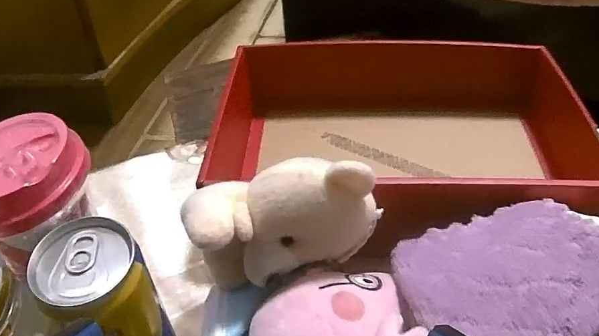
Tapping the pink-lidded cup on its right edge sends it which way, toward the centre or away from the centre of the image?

away from the centre

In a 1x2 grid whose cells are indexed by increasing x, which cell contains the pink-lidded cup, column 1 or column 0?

column 0

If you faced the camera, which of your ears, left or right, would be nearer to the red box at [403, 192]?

left

